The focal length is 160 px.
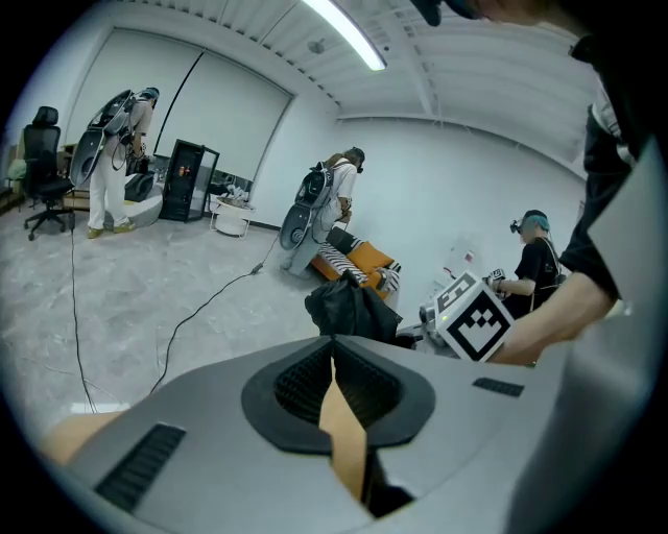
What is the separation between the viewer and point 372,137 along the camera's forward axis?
7.132 feet

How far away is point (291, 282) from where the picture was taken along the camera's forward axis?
5.576 feet

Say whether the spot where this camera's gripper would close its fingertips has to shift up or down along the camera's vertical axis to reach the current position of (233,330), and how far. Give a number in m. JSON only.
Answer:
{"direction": "down", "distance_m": 0.372}

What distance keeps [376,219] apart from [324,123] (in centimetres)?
230.6

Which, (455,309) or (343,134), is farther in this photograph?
(343,134)

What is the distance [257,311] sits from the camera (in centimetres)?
110.5

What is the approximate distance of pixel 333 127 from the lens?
2.647 meters

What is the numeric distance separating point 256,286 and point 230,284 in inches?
9.16

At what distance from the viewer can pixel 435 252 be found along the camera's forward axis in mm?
1628

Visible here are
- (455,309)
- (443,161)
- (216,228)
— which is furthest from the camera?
(216,228)

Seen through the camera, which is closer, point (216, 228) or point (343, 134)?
point (216, 228)

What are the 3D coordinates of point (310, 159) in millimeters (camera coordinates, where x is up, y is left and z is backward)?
(2086, 421, -2788)

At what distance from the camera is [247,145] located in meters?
2.111

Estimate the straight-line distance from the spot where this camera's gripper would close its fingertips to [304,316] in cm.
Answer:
126.7

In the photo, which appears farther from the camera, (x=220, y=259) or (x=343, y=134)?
(x=343, y=134)

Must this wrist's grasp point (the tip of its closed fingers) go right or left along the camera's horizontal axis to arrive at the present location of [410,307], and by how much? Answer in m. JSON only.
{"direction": "right", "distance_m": 0.960}

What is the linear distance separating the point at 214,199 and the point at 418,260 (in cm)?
309.5

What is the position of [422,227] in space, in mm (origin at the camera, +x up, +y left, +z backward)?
(434, -1095, -1733)

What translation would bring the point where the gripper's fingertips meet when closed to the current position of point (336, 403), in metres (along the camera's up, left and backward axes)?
(-0.332, -0.005, -0.240)

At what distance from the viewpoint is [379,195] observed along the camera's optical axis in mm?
2104

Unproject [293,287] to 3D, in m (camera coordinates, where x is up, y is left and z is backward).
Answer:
(-0.251, 0.400, -1.625)

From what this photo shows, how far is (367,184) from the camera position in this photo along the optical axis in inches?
87.65

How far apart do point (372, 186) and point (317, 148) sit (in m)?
1.552

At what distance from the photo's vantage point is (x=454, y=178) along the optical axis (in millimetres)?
1464

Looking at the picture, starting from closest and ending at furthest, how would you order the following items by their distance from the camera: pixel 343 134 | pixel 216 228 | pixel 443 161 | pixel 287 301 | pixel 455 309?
pixel 455 309
pixel 287 301
pixel 443 161
pixel 216 228
pixel 343 134

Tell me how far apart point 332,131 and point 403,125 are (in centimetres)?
150.6

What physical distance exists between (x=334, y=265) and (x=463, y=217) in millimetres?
1574
